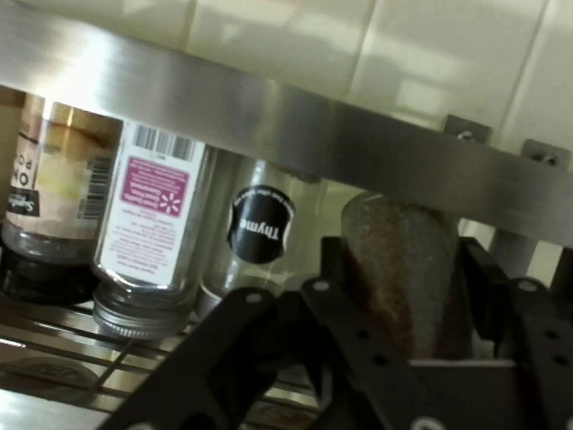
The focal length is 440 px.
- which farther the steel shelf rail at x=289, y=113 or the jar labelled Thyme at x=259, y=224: The jar labelled Thyme
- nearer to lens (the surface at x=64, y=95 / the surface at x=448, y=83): The surface at x=64, y=95
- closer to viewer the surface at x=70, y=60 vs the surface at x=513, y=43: The surface at x=70, y=60
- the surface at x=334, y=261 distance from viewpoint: 14.1 cm
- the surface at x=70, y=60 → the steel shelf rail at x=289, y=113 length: 6.7 cm
